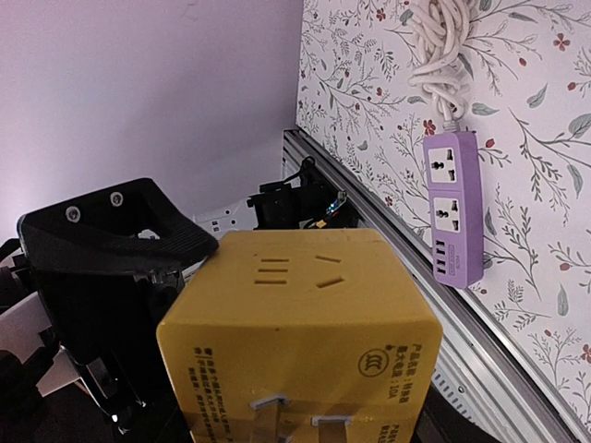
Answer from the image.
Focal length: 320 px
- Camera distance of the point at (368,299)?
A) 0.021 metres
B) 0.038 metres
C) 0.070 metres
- C
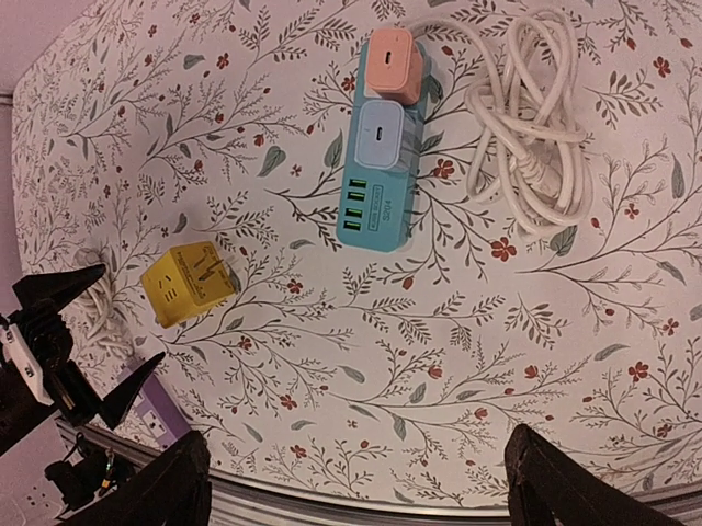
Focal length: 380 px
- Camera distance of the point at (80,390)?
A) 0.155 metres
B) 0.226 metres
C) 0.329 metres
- B
